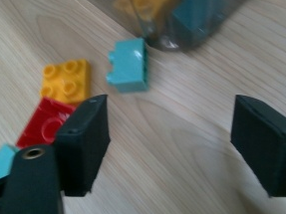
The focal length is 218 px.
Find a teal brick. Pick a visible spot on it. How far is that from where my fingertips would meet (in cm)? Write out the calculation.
Where the fingertips would meet: at (170, 108), depth ≈ 11.2 cm
Teal brick: at (129, 66), depth ≈ 13.3 cm
Ahead = object depth - fingertip depth = 13.3 - 11.2 = 2.1 cm
Right of the fingertips ≈ -2.3 cm
Down from the fingertips ≈ -2.5 cm
Straight-line distance = sqrt(ahead^2 + right^2 + down^2) = sqrt(2.1^2 + (-2.3)^2 + (-2.5)^2) = 4.0 cm
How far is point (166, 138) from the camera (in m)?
0.126
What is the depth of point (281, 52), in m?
0.134
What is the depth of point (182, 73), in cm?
14.1
